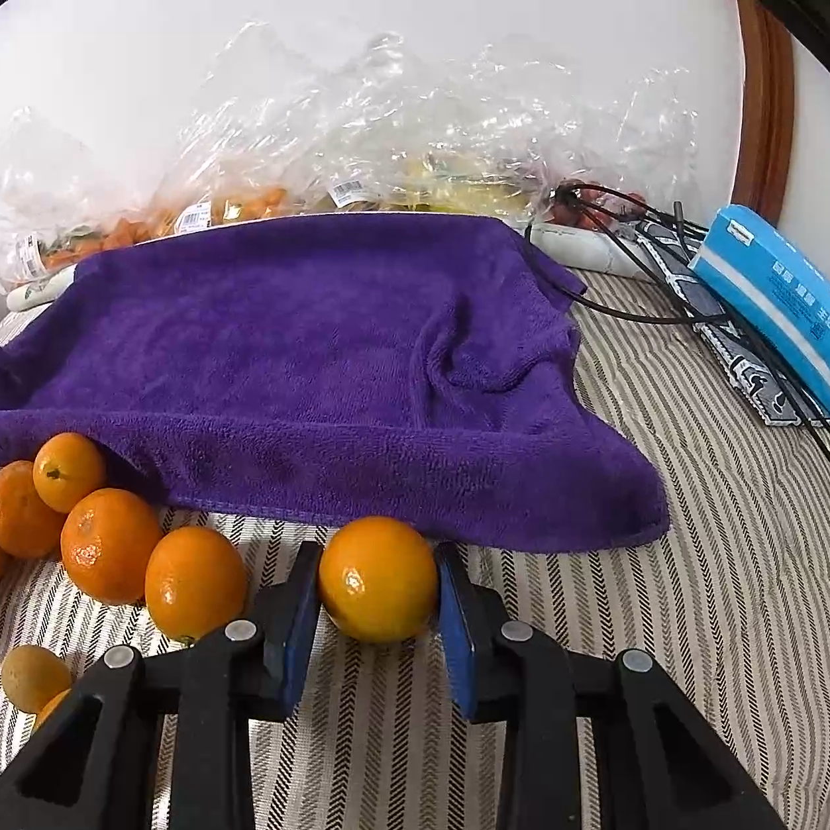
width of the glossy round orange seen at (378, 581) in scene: 3 cm.
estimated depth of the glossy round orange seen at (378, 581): 9 cm.
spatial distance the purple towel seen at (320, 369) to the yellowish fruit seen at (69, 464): 12 cm.
